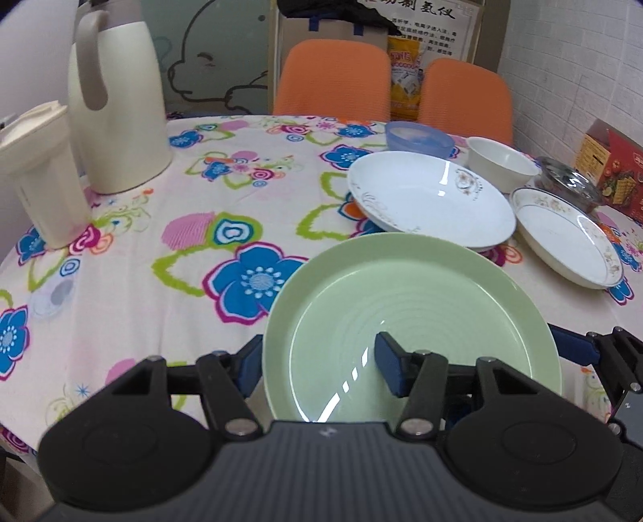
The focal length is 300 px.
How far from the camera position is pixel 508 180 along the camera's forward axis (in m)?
0.328

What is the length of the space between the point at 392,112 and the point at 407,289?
1.202 m

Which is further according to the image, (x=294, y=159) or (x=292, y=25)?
(x=292, y=25)

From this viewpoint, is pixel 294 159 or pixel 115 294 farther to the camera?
pixel 294 159

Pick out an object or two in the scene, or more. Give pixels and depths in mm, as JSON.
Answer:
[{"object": "worktop", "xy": [161, 225], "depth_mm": 255}, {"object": "white flowered plate", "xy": [430, 201], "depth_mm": 318}]

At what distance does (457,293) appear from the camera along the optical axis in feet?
0.579

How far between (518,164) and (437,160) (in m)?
0.159

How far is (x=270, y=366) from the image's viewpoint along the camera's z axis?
129 mm

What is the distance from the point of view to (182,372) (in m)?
0.086

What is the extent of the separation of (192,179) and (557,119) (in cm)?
112.3

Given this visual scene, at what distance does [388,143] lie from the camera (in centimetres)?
36.8

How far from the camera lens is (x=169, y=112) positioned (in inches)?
51.25

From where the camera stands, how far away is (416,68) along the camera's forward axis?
42.17 inches

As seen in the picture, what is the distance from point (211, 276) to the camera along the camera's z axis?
0.215 metres

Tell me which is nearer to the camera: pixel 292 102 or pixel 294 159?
pixel 294 159

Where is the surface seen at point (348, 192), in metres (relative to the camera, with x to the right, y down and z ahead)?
(0.018, -0.081, 0.318)

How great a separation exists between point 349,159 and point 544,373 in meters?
0.335

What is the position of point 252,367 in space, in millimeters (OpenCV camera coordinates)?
(-33, 41, 116)
